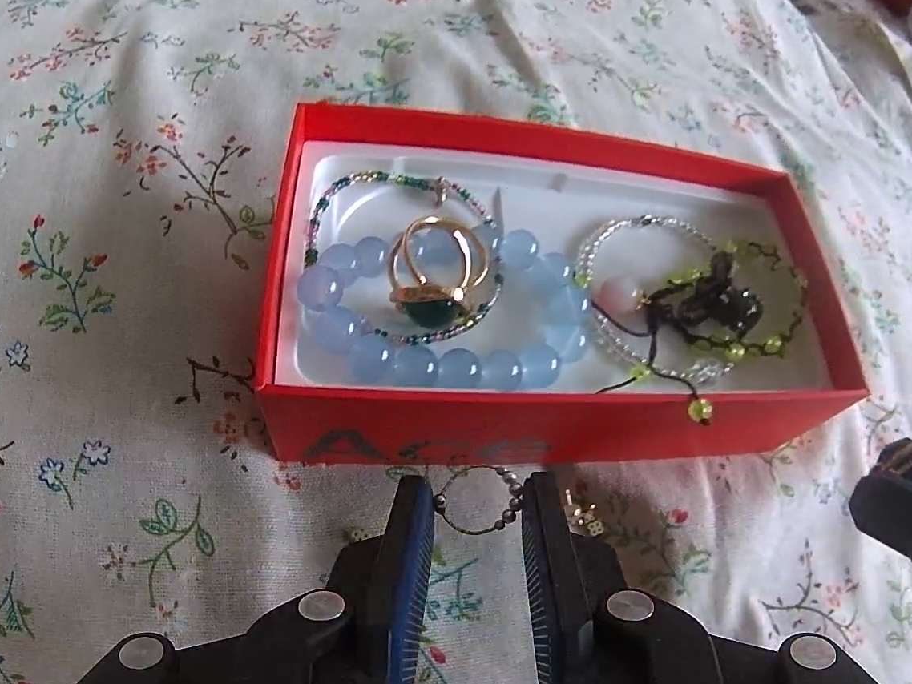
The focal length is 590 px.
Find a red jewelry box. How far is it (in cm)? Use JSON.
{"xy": [315, 422], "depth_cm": 13.8}
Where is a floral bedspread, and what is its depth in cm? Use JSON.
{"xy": [88, 42], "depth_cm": 21.6}
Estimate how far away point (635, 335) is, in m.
0.173
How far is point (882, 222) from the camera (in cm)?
32.5
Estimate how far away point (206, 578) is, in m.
0.141
